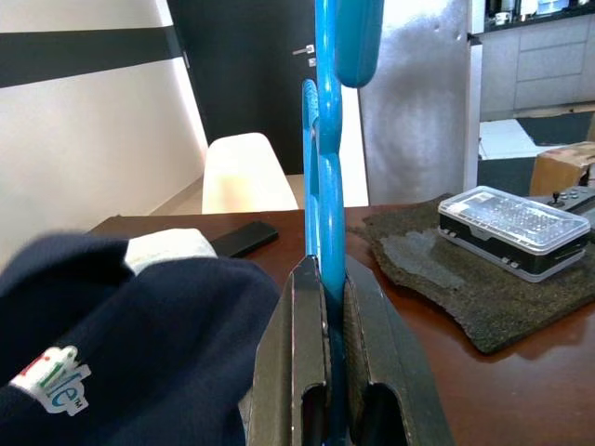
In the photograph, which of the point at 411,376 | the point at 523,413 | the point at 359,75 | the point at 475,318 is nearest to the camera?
the point at 411,376

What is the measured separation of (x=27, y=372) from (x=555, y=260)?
17.44 inches

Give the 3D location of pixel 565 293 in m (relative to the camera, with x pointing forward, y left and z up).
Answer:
(0.375, -0.267, -0.075)

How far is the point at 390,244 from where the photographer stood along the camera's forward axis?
0.50 m

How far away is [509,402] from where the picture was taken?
298mm

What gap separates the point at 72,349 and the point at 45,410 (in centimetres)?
2.7

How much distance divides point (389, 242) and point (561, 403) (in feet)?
0.84

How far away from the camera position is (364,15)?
80 millimetres

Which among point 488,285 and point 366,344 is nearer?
point 366,344

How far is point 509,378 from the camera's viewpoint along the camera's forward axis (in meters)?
0.32

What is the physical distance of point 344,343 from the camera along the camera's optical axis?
85 millimetres

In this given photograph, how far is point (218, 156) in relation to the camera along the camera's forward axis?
1.15 m

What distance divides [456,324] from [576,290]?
0.12 metres

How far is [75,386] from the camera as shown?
7.05 inches

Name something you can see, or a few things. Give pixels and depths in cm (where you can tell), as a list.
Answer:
- clear plastic case (516, 229)
- dark mat (445, 280): 42.2 cm

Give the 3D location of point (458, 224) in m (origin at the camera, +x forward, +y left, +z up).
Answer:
(0.460, -0.195, -0.007)

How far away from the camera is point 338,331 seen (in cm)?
8.7

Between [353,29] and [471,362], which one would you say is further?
[471,362]
